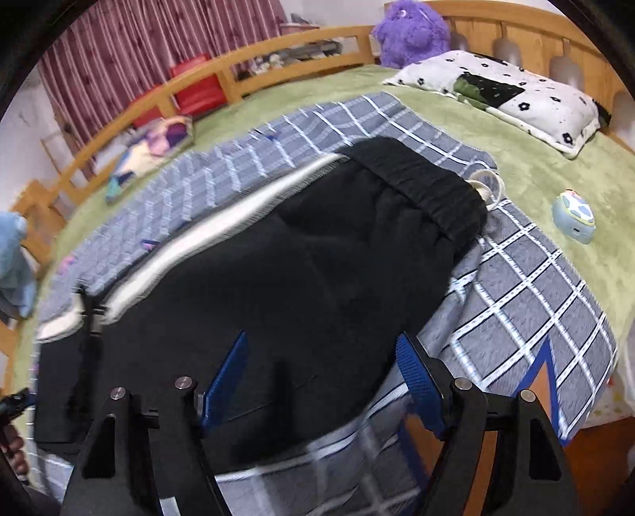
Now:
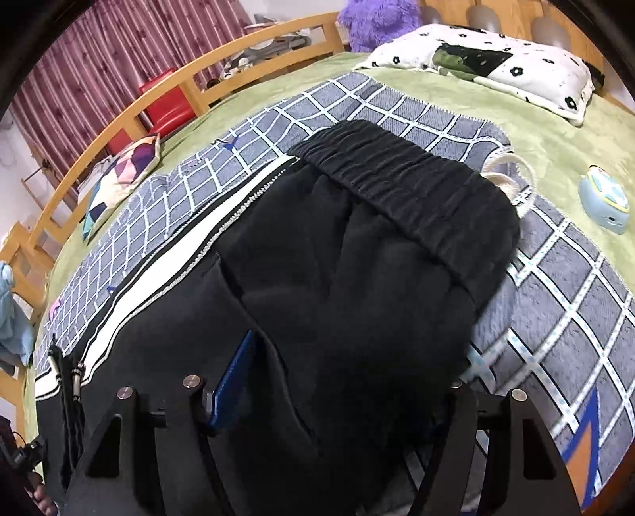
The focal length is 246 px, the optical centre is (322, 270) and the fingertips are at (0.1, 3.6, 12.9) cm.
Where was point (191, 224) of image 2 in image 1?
[248, 193]
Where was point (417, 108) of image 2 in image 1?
[432, 132]
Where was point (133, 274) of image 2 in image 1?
[181, 230]
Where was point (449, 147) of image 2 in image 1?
[450, 165]
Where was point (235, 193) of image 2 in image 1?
[295, 173]
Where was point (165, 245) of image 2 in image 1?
[217, 208]
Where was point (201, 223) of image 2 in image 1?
[260, 193]
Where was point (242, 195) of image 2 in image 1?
[302, 175]
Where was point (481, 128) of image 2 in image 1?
[477, 155]
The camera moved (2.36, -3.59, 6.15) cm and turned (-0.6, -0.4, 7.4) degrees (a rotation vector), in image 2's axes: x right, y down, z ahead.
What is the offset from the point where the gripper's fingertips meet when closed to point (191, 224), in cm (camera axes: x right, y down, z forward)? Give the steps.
Same point in image 1: (248, 193)
Lens distortion: too large to triangulate
Depth ~ 17.0 cm
Right of the camera ~ -10.3 cm
Down from the camera ~ -3.6 cm
Offset = (right, down, depth) - fingertips = (-10.3, -3.6, 17.0) - (0.1, 3.6, 12.9) = (-10.4, -7.2, 4.1) cm
Would the fingertips close on that exact spot? no
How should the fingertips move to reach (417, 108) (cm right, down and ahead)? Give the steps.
Same point in image 1: (432, 132)
Lens distortion: too large to triangulate
Depth ~ 20.5 cm
Right of the camera ~ 10.2 cm
Down from the camera ~ -17.3 cm
Offset = (right, down, depth) - fingertips = (10.2, -17.3, 20.5) - (0.1, 3.6, 12.9) = (10.1, -20.9, 7.6) cm
Would the fingertips close on that exact spot? no
